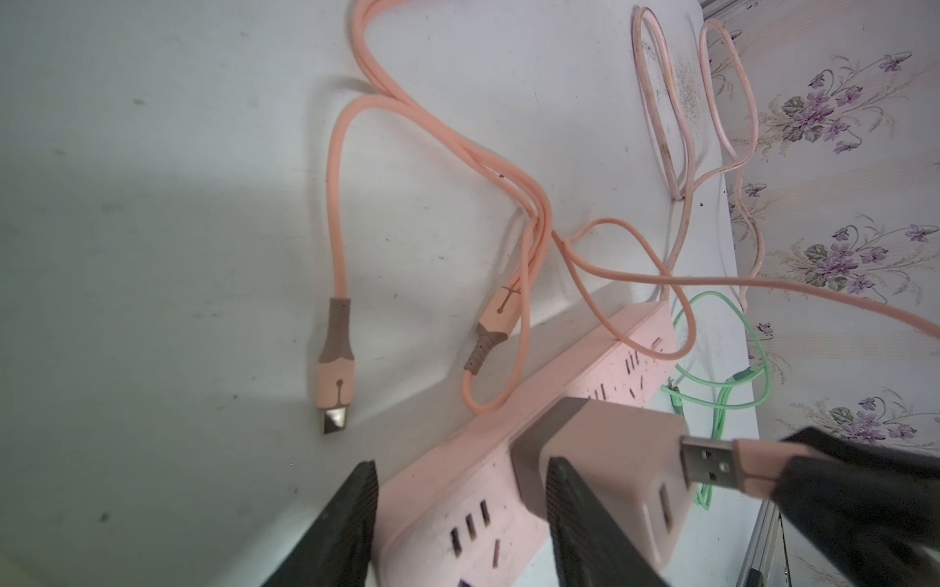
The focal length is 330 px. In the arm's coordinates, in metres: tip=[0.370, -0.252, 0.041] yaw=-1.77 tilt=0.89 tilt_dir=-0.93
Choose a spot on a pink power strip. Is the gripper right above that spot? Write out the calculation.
Pink power strip: pixel (458, 532)
Spot straight below the gripper: (443, 465)
Error right in the picture ~ 0.001 m
Error up in the picture ~ -0.016 m
Picture right, in the arm's axes = (cos(yaw), sin(yaw)) = (cos(-1.77), sin(-1.77)) = (-0.198, -0.980)
Picture up, in the arm's axes = (-sin(yaw), cos(yaw)) = (0.980, -0.198)
Move = error right * picture right + error up * picture up = 0.001 * (-0.198, -0.980) + (-0.016) * (0.980, -0.198) = (-0.016, 0.002) m
Goal = tip + move = (0.370, -0.252) + (-0.016, 0.002) = (0.354, -0.250) m
Distance to move = sqrt((-0.016)**2 + 0.002**2) = 0.016 m
Lined up (within 0.02 m)? 0.016 < 0.02, so yes
